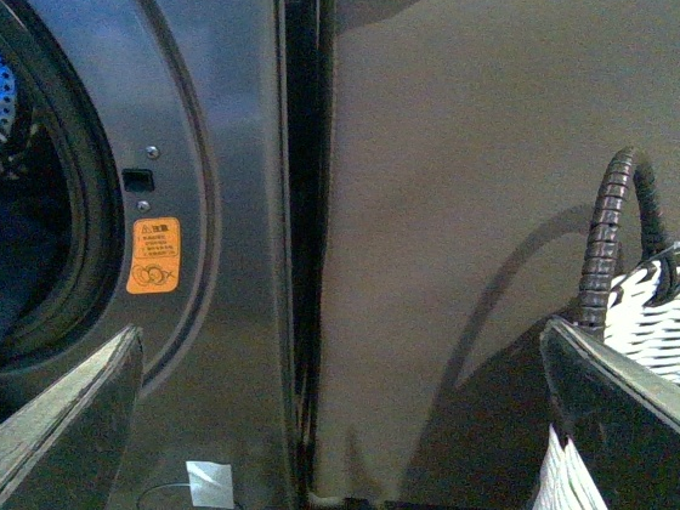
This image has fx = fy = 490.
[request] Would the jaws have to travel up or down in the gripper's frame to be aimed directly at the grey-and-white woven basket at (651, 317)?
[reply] down
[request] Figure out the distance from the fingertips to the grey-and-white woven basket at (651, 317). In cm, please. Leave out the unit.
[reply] 27.8
